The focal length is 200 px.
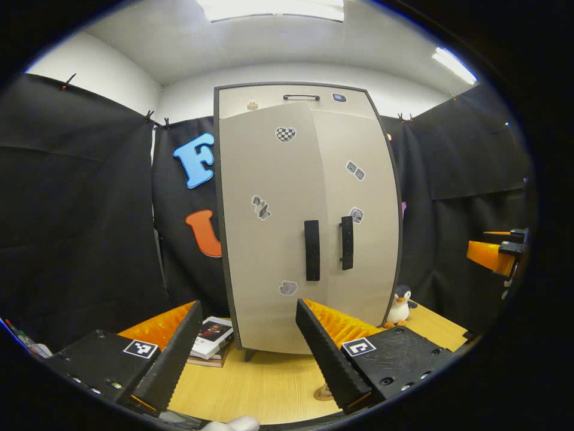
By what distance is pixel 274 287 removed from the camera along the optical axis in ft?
1.465

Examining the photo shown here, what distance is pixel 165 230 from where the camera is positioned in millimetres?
929

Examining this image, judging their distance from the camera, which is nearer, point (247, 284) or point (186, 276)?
point (247, 284)

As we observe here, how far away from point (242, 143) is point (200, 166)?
0.671 m

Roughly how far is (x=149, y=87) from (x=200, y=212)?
1.640m

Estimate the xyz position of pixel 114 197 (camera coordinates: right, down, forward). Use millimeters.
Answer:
(-781, -100, 610)

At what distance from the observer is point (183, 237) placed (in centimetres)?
95.1

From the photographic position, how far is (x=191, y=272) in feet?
3.133

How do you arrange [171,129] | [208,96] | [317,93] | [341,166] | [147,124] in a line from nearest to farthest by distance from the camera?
1. [341,166]
2. [317,93]
3. [147,124]
4. [171,129]
5. [208,96]

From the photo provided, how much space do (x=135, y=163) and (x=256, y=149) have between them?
0.789m

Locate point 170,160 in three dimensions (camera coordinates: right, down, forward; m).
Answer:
(-0.677, -0.381, 0.938)

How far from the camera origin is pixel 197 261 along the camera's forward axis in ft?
3.156

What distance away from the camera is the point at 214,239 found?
985mm

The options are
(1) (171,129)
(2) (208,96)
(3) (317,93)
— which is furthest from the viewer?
(2) (208,96)

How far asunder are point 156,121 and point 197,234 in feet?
3.031

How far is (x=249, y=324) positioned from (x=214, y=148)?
1.847ft

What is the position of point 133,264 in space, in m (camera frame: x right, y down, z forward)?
(-0.750, 0.283, 0.698)

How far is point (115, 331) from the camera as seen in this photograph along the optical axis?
0.448 meters

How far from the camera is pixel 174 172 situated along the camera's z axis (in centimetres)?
94.5

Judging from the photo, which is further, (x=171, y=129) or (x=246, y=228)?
(x=171, y=129)

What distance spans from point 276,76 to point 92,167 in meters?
1.827

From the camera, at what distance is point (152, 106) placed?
1204mm

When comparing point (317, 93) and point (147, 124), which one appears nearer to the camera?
point (317, 93)
